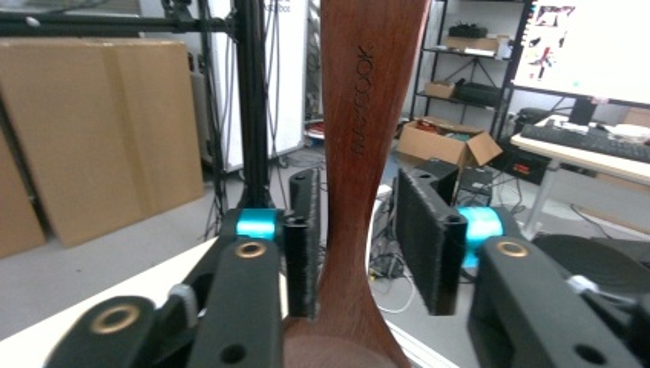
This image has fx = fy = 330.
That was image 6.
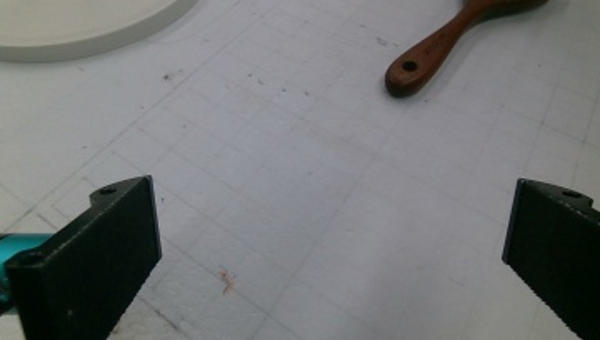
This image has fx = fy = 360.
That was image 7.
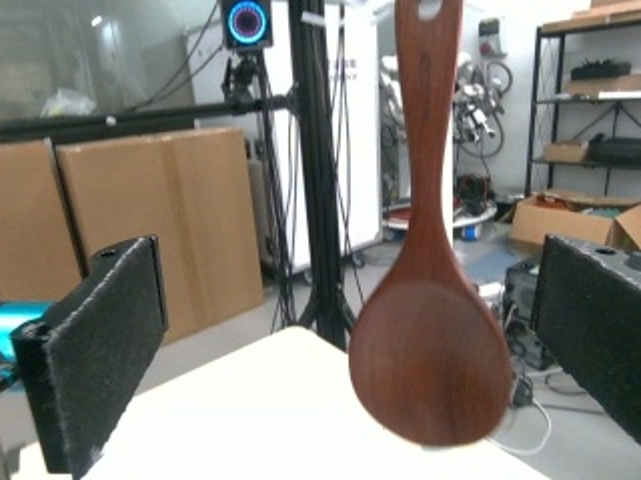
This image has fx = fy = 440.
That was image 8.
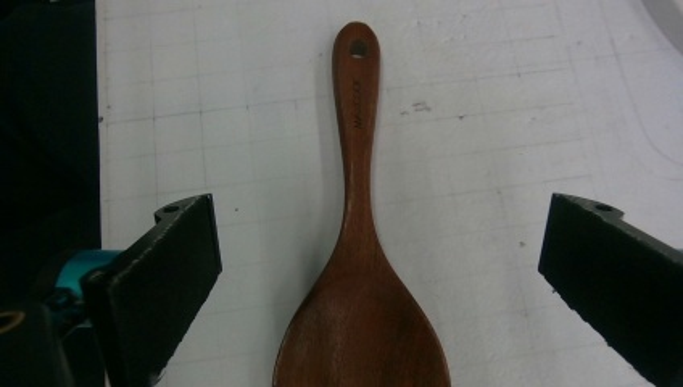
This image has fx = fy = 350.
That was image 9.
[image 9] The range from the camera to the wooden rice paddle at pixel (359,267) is 0.5 ft.
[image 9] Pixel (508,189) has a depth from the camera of 0.6 ft.
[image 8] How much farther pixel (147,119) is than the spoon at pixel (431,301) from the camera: 2.8 ft.
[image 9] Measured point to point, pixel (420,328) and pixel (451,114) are 0.3 ft apart.
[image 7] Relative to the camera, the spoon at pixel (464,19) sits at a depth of 0.8 ft.
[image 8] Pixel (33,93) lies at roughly 7.4 ft from the camera.
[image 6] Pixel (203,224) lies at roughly 5.8 ft from the camera.
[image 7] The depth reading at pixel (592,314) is 0.2 ft.
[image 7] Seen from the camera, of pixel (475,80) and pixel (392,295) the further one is pixel (475,80).
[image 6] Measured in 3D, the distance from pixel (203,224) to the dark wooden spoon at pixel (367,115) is 5.9 ft.
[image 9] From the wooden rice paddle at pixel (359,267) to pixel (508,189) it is 0.3 ft.
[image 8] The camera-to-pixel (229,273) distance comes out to 6.6 ft.
